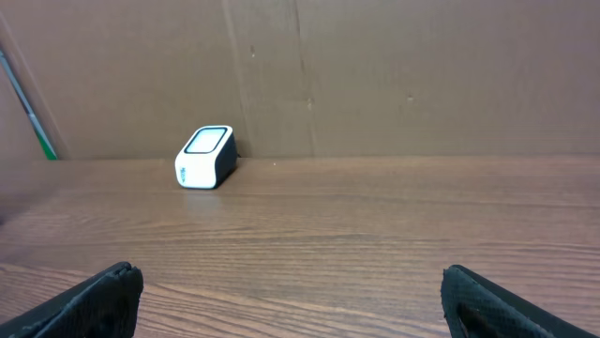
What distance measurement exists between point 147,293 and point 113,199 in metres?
0.317

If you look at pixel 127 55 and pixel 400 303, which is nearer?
pixel 400 303

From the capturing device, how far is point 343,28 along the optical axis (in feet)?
1.766

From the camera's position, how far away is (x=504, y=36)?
1.566 feet

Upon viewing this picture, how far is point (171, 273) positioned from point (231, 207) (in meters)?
0.153

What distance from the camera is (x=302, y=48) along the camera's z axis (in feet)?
1.882

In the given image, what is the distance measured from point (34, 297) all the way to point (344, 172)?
486mm

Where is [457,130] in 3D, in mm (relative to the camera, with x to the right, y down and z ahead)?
(296, -69, 558)

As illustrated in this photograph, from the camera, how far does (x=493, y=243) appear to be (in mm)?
356

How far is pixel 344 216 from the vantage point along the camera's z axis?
447 millimetres

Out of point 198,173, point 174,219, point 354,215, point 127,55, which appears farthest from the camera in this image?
point 127,55

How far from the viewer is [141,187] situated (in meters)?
0.634

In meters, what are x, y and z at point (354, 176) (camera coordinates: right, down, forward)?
(0.105, 0.015, 0.557)

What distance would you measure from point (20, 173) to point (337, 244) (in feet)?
3.027

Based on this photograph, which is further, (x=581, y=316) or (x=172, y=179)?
(x=172, y=179)

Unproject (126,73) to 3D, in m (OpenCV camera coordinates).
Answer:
(-0.407, -0.223, 0.718)

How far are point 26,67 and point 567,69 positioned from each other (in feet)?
3.916

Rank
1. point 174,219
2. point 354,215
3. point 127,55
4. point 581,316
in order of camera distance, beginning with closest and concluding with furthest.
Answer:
1. point 581,316
2. point 354,215
3. point 174,219
4. point 127,55

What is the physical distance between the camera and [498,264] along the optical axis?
0.328 metres

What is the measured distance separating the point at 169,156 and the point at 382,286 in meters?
0.647

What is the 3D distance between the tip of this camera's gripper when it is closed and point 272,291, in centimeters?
26.3

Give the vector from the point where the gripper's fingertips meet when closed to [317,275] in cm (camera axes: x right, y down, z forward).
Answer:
(2.3, 8.9, 25.3)

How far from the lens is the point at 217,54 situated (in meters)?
0.628

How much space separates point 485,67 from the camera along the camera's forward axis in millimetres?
502

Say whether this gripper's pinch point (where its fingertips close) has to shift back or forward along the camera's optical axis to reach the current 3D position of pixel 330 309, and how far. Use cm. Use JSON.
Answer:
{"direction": "forward", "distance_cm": 21.0}

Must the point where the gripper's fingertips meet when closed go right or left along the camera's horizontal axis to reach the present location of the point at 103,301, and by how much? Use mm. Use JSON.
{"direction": "left", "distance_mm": 50}

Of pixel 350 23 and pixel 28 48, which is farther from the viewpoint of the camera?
pixel 28 48
